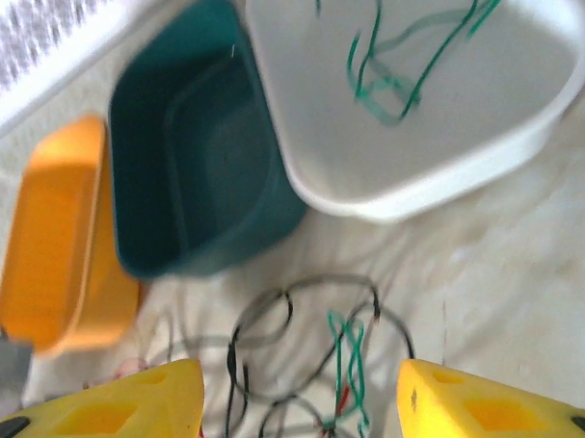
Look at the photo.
- Could the gripper sweep through the whole right half of the photo and hit the part of the orange bin @ (67,297)?
- No.
- With columns numbered from the left edge, is the column shift that would bring the white tray @ (500,89) to the centre positive or negative?
- Negative.
- Which way, left or right, should the robot turn its wrist to bring the teal bin @ (204,196) to the middle of the picture?
- Left.
- Between saying the orange bin @ (67,297) is on the photo's right and saying it is on the photo's left, which is accurate, the first or the second?
- The second.
